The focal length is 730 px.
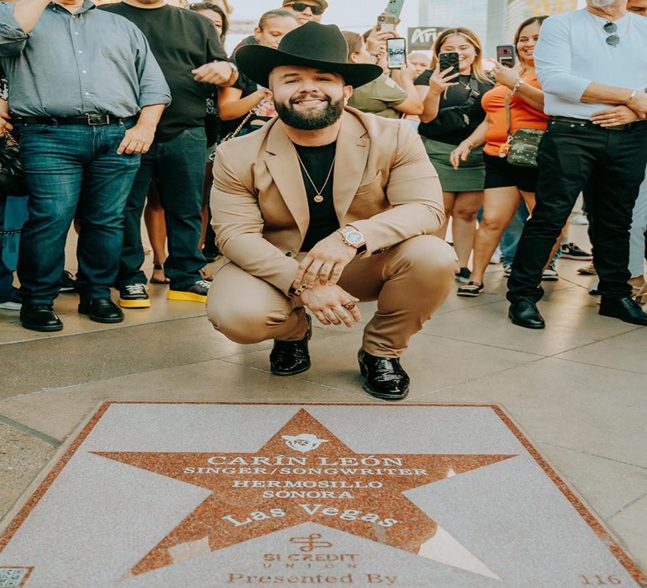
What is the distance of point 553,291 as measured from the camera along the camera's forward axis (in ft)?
18.2

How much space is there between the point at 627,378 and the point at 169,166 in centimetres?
306

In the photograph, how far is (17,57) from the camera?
3.89 metres

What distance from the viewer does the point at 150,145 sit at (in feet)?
15.1

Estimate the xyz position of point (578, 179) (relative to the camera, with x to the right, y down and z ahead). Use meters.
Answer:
(1.51, -0.68, 4.29)

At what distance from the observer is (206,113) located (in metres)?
4.95

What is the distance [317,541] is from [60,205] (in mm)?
2863

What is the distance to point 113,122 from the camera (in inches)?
164

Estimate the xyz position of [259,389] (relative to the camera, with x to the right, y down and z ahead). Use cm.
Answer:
(-28, 41, 314)

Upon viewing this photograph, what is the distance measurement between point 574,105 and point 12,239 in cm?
379

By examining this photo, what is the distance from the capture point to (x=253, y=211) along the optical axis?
3158mm

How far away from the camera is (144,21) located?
15.3 feet

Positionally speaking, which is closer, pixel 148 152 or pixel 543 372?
pixel 543 372

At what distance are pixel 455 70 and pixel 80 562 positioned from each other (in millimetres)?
4614

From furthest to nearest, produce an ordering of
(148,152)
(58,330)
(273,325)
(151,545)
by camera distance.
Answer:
(148,152) → (58,330) → (273,325) → (151,545)

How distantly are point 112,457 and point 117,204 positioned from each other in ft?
7.54

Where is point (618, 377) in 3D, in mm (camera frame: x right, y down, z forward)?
(1395, 394, 3430)

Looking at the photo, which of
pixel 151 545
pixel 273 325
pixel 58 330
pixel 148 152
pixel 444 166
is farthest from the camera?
pixel 444 166

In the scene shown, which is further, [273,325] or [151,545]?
[273,325]

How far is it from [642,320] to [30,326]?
11.9 ft

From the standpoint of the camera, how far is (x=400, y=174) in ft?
10.4

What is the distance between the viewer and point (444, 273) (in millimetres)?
2988
